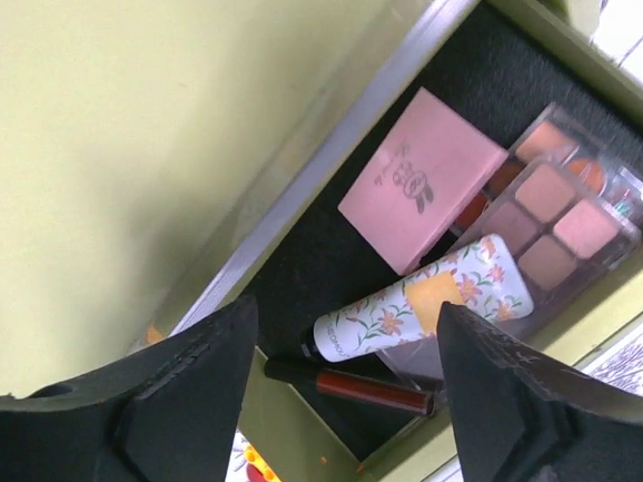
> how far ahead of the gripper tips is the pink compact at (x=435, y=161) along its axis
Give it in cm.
9.1cm or so.
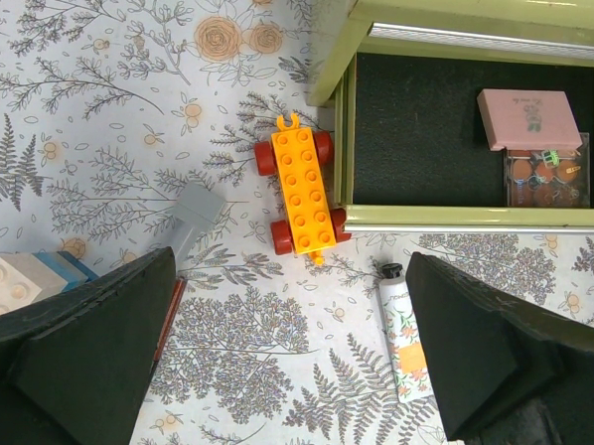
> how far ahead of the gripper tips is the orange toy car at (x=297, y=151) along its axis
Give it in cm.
16.6cm or so.
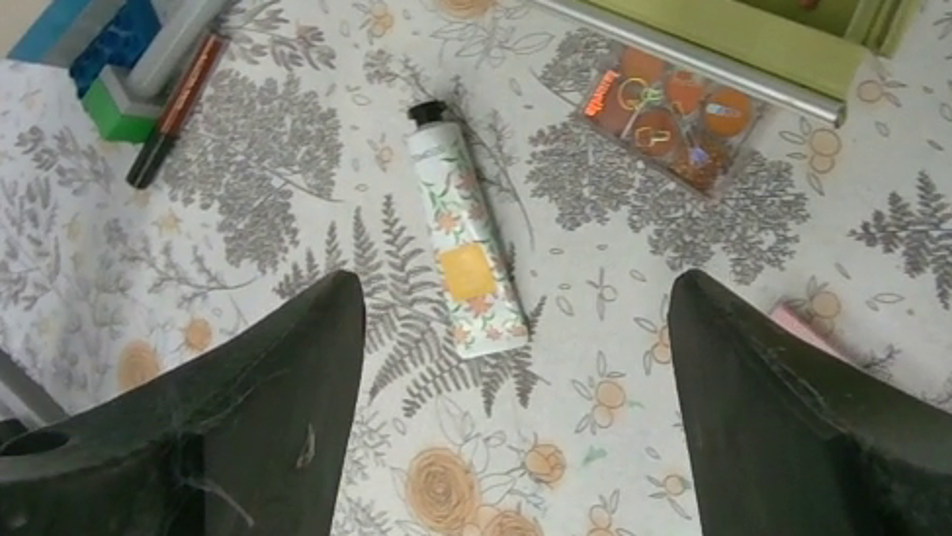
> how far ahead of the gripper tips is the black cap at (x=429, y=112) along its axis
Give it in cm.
18.6cm or so.
